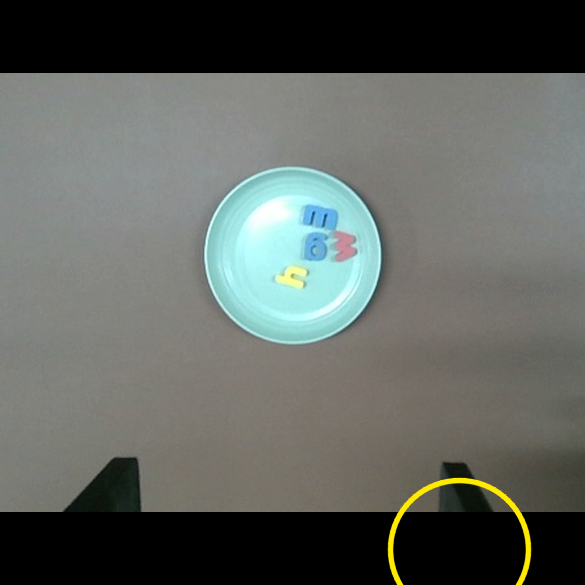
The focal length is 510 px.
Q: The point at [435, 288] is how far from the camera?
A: 59.0 centimeters
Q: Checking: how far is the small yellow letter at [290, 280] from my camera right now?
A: 60.0 centimeters
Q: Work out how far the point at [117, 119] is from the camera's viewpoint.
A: 59.8 centimeters
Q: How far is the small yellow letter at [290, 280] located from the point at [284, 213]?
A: 7.8 centimeters
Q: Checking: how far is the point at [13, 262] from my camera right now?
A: 63.7 centimeters
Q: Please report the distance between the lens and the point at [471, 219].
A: 57.4 centimeters
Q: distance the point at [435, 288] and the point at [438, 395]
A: 13.1 centimeters
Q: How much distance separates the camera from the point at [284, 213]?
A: 59.1 centimeters
